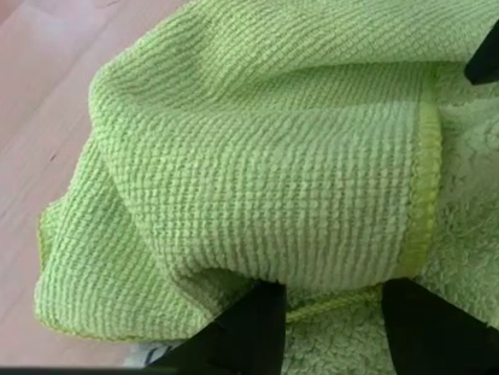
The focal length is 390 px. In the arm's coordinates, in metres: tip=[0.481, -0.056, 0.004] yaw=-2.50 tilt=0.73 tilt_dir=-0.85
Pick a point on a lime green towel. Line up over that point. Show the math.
Lime green towel: at (303, 160)
Spot straight below the gripper: (329, 289)
Error right in the picture ≈ -0.005 m
Error up in the picture ≈ 0.017 m
Picture right, in the arm's axes = (cos(yaw), sin(yaw)) = (cos(-2.50), sin(-2.50)) = (-0.801, -0.598)
Picture up, in the arm's axes = (-sin(yaw), cos(yaw)) = (0.598, -0.801)
Move = error right * picture right + error up * picture up = -0.005 * (-0.801, -0.598) + 0.017 * (0.598, -0.801) = (0.014, -0.011) m
Goal = tip + move = (0.481, -0.056) + (0.014, -0.011) = (0.495, -0.067) m
Distance to move = sqrt(0.014^2 + (-0.011)^2) = 0.018 m
Lined up to begin with (within 0.02 m)? 0.018 < 0.02, so yes
